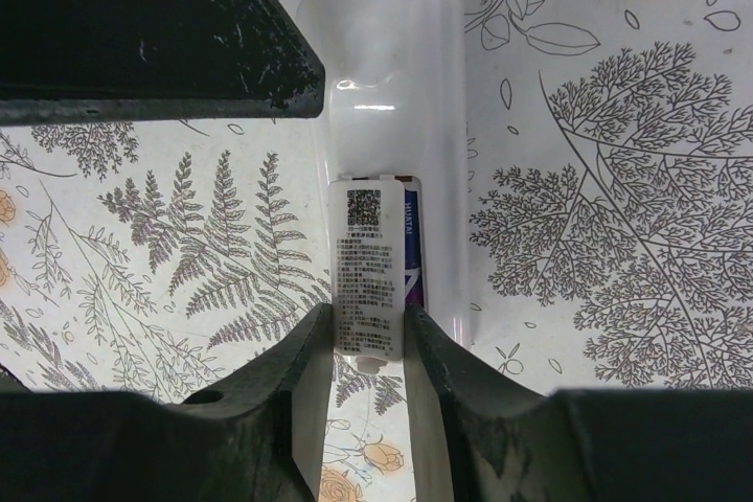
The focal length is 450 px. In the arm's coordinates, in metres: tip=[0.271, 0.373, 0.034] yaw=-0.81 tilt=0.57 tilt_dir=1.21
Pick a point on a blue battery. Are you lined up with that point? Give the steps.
Blue battery: at (413, 229)
Spot straight below the gripper: (367, 311)
Offset right in the image ≈ 0.014 m
Offset up in the image ≈ 0.029 m
Image right, in the arm's axes = (cos(yaw), sin(yaw)) = (cos(-0.81), sin(-0.81)) = (0.689, -0.724)
Image up, in the arm's axes = (-sin(yaw), cos(yaw)) = (0.724, 0.689)
Move = offset right × image right + offset up × image up = 0.014 × (0.689, -0.724) + 0.029 × (0.724, 0.689) = (0.031, 0.010) m
Target = tip + move = (0.271, 0.373) + (0.031, 0.010) = (0.302, 0.383) m
Distance to move = √(0.031² + 0.010²) = 0.033 m
Lined up (within 0.02 m)? 0.033 ≥ 0.02, so no
